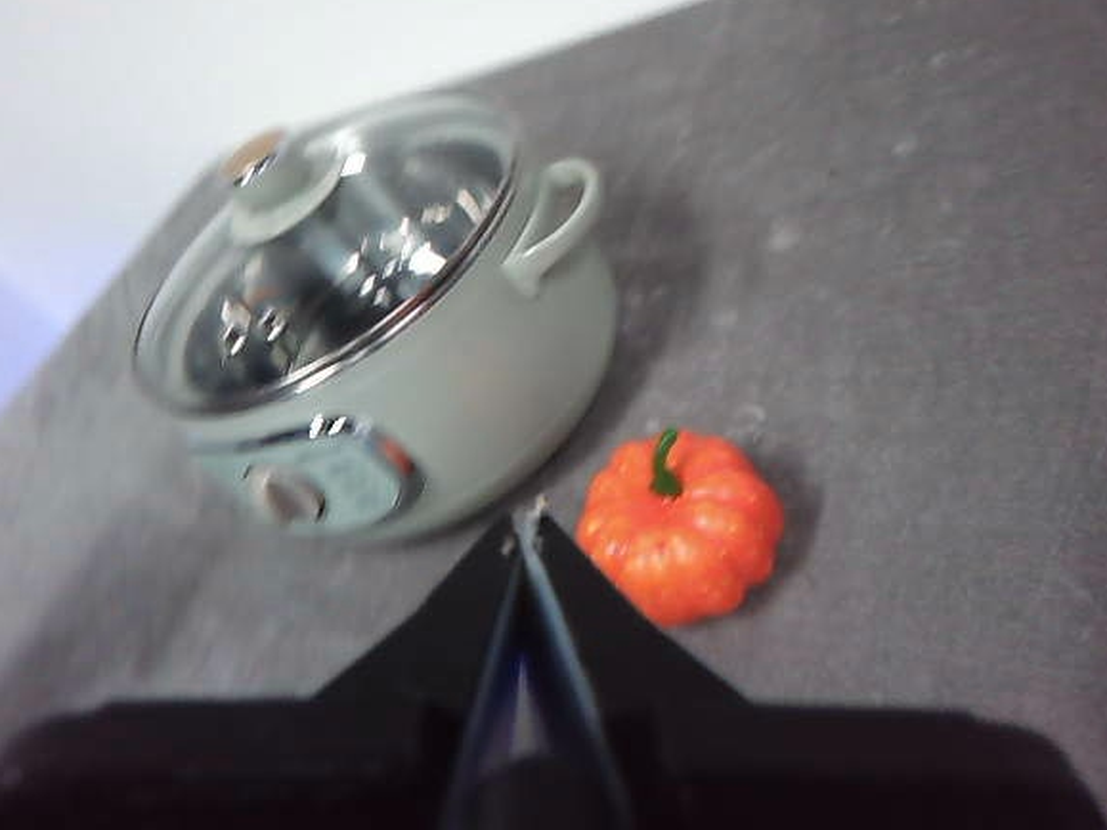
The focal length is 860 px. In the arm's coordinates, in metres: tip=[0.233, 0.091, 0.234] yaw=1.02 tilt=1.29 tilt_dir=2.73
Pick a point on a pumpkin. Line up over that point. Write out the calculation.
Pumpkin: pixel (679, 523)
Spot straight below the gripper: below the image
Gap right in the image ≈ -0.009 m
Gap up in the image ≈ 0.135 m
Image right, in the arm's axes = (cos(yaw), sin(yaw)) = (cos(1.02), sin(1.02)) = (0.523, 0.852)
Image up, in the arm's axes = (-sin(yaw), cos(yaw)) = (-0.852, 0.523)
Move = gap right × image right + gap up × image up = -0.009 × (0.523, 0.852) + 0.135 × (-0.852, 0.523) = (-0.120, 0.063) m
New position = tip + move = (0.233, 0.091) + (-0.120, 0.063) = (0.113, 0.154) m
Length of the move = √((-0.120)² + 0.063²) = 0.136 m
Lined up before moving (within 0.02 m)? 0.136 ≥ 0.02, so no
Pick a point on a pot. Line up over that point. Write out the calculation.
Pot: pixel (383, 360)
Spot straight below the gripper: below the image
Gap right in the image ≈ -0.109 m
Gap up in the image ≈ 0.200 m
Image right, in the arm's axes = (cos(yaw), sin(yaw)) = (cos(1.02), sin(1.02)) = (0.523, 0.852)
Image up, in the arm's axes = (-sin(yaw), cos(yaw)) = (-0.852, 0.523)
Move = gap right × image right + gap up × image up = -0.109 × (0.523, 0.852) + 0.200 × (-0.852, 0.523) = (-0.227, 0.012) m
New position = tip + move = (0.233, 0.091) + (-0.227, 0.012) = (0.006, 0.103) m
Length of the move = √((-0.227)² + 0.012²) = 0.227 m
Lined up before moving (within 0.02 m)? 0.227 ≥ 0.02, so no
